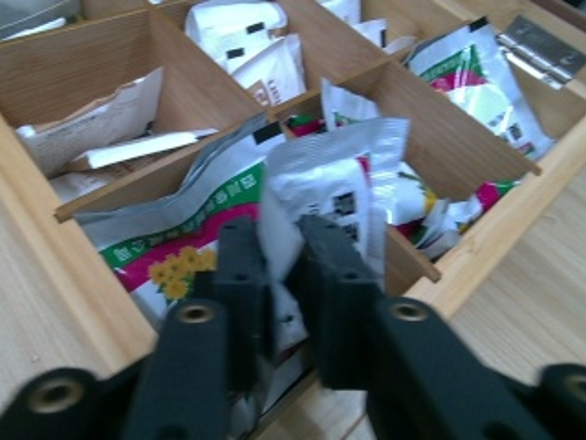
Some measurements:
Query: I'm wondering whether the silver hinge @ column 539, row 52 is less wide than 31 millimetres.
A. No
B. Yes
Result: B
